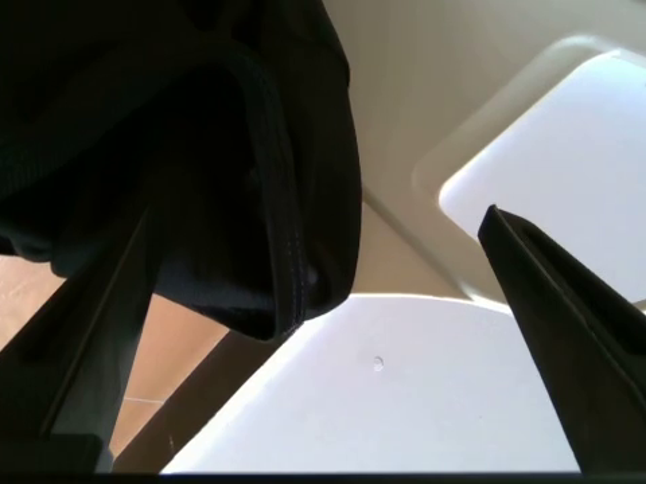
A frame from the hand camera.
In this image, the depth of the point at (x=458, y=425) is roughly 0.449m.
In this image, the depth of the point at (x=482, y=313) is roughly 0.473m.
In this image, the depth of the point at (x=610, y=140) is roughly 0.457m.
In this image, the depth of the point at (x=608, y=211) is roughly 0.435m.
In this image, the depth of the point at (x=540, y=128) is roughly 0.506m.
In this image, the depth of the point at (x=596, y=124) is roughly 0.471m.
